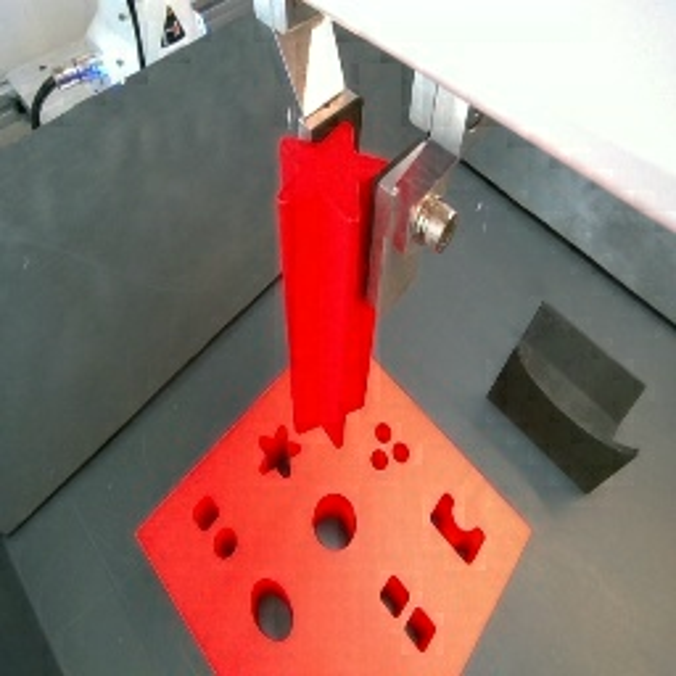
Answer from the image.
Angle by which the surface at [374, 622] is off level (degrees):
1
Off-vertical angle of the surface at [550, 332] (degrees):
16
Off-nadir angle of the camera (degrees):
35
